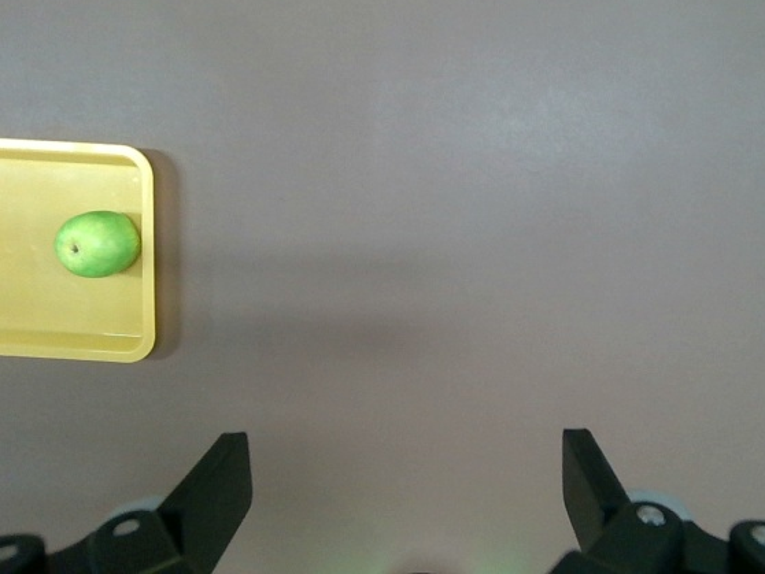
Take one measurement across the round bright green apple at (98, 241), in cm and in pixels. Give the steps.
Actual size ≈ 7.5 cm
Edge pixels: (98, 211), (98, 277)
Size in the image = 277 - 211 = 66 px
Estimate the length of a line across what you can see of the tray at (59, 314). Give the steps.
Actual size ≈ 26.2 cm
Edge pixels: (77, 143), (77, 359)
Size in the image = 359 - 143 = 216 px
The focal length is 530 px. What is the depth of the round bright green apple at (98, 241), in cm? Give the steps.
Distance from the camera = focal length · actual size / size in the image = 530 · 7.5 / 66 = 60.2 cm
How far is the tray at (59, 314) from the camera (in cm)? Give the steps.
Distance from the camera = focal length · actual size / size in the image = 530 · 26.2 / 216 = 64.3 cm
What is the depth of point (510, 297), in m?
0.655
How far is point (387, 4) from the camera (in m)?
0.612
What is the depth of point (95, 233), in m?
0.588
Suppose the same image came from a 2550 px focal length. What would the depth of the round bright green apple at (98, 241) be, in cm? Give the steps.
Distance from the camera = focal length · actual size / size in the image = 2550 · 7.5 / 66 = 289.8 cm
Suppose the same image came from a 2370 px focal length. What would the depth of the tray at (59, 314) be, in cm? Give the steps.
Distance from the camera = focal length · actual size / size in the image = 2370 · 26.2 / 216 = 287.5 cm
